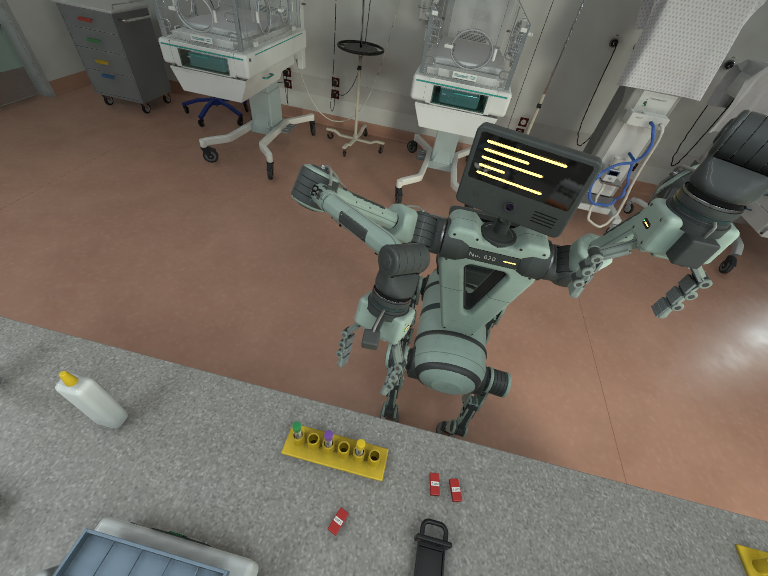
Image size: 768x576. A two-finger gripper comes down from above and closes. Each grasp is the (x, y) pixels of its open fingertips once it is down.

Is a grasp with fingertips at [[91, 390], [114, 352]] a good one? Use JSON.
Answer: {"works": false, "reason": "misses"}

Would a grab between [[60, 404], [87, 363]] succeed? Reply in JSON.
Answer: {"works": true}

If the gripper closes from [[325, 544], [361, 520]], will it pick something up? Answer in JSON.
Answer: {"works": false, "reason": "slips"}

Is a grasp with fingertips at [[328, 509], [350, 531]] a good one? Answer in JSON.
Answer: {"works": true}

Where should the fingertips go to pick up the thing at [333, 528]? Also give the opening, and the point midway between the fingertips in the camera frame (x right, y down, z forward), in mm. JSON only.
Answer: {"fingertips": [[328, 513], [348, 529]], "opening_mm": 41, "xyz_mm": [-79, 404, 589]}

